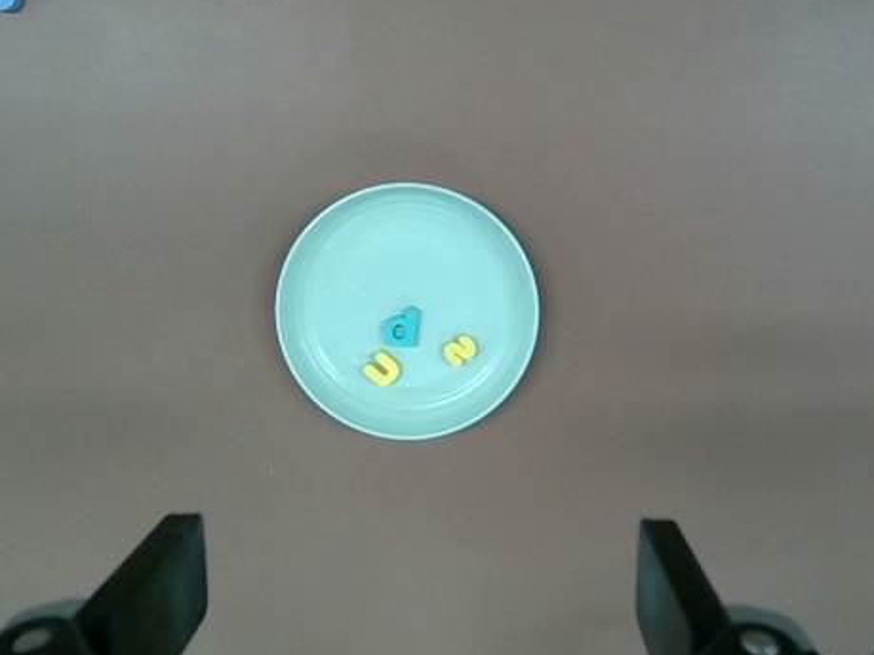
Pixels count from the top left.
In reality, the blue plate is twenty centimetres wide.
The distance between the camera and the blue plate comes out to fifty-seven centimetres.
